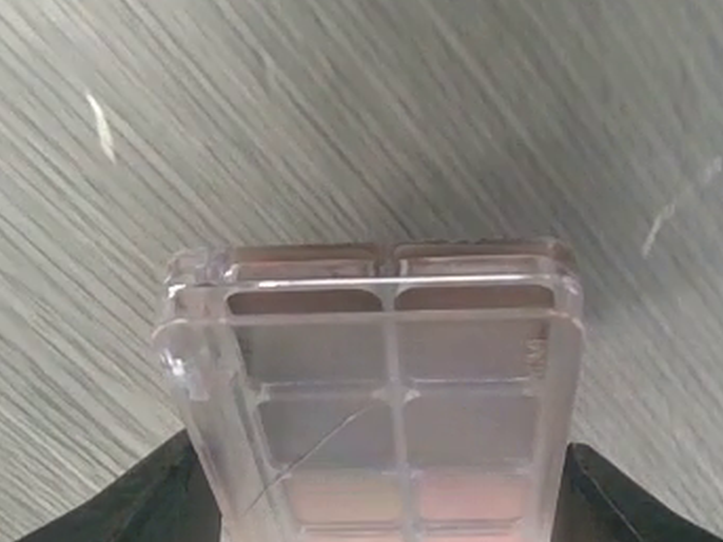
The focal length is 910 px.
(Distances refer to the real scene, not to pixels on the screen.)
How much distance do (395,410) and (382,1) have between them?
6.2cm

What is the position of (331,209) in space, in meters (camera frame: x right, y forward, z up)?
(-0.005, 0.159, 0.010)

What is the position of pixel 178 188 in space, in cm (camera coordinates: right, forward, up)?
(-3.1, 15.9, 1.4)

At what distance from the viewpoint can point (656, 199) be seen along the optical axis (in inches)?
6.11

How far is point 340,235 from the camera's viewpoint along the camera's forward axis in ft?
0.530

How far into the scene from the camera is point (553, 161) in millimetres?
153

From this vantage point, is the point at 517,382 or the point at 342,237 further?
the point at 342,237

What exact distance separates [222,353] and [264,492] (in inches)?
1.15

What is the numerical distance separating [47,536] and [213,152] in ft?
0.246

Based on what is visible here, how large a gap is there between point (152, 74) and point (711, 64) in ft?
0.289

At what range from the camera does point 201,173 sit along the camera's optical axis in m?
0.157

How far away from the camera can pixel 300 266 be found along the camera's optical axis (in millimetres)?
115

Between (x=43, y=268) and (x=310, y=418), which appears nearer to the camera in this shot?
(x=310, y=418)

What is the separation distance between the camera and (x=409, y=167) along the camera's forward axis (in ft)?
0.507

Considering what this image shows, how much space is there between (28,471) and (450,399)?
0.110 meters

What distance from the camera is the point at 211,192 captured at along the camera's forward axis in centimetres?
15.9

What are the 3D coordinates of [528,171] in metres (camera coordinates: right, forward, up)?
(0.028, 0.154, 0.016)

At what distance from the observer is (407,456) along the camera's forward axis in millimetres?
131

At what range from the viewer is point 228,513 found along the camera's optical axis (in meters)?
0.139

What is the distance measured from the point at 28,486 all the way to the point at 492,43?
13.2cm

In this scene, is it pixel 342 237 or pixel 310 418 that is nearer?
pixel 310 418
